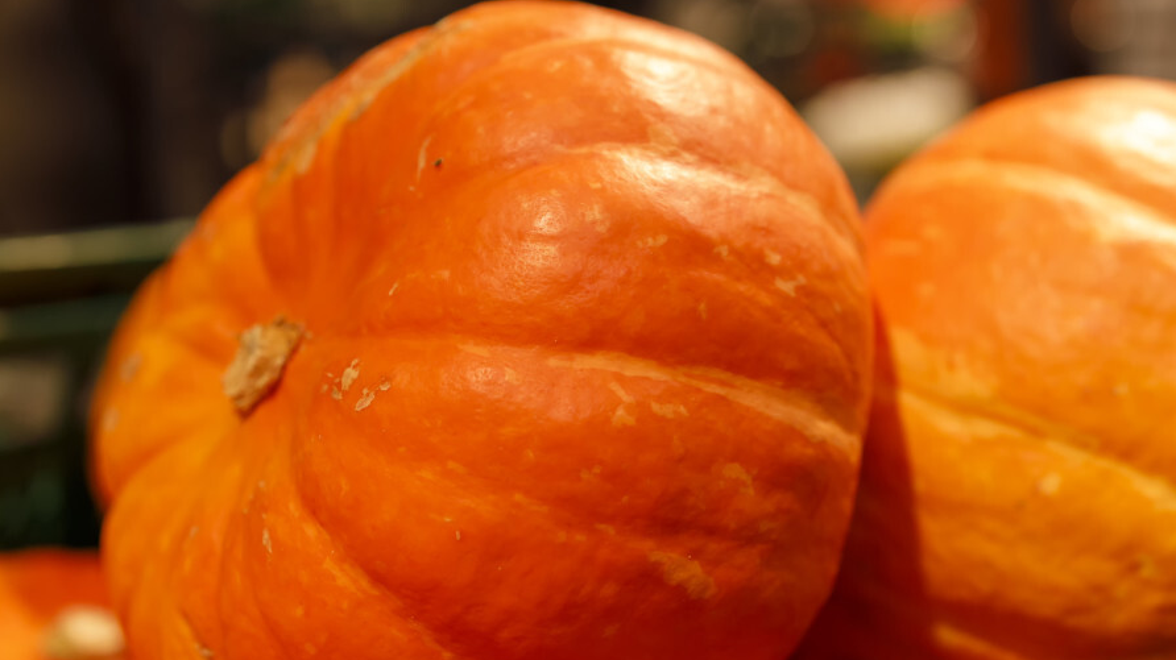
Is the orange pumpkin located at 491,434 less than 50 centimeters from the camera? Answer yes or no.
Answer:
Yes
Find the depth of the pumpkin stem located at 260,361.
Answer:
About 34.2 centimeters
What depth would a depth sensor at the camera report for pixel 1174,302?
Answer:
About 34.8 centimeters
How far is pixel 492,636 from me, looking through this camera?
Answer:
About 32.6 centimeters
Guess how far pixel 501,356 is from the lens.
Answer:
About 32.7 centimeters
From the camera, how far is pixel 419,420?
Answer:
About 32.7 centimeters
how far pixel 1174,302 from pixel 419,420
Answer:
About 16.0 centimeters
